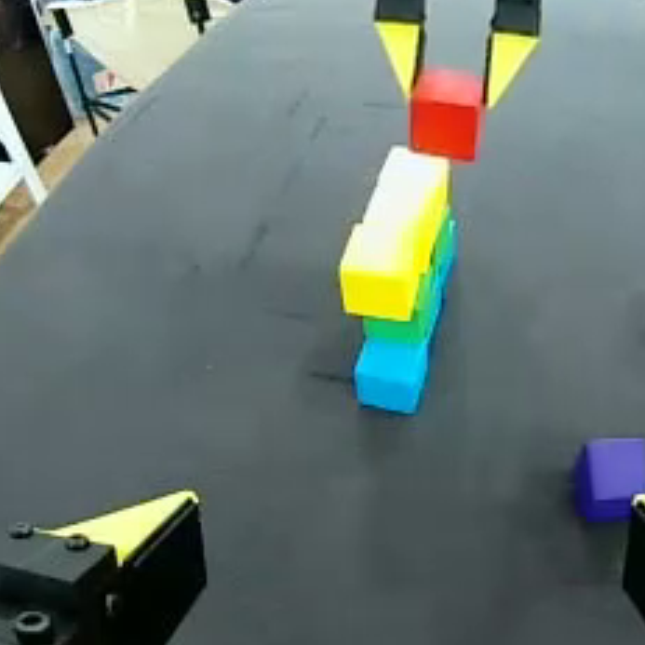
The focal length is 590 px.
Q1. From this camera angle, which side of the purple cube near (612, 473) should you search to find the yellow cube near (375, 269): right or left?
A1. Left

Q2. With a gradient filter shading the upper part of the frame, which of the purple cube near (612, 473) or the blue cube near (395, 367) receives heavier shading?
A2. The blue cube

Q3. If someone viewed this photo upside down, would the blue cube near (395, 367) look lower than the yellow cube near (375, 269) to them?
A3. No

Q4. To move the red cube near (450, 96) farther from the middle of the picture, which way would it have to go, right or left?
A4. Right

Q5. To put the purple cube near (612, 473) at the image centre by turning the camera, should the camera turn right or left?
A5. Right

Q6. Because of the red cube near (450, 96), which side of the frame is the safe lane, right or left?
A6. Left

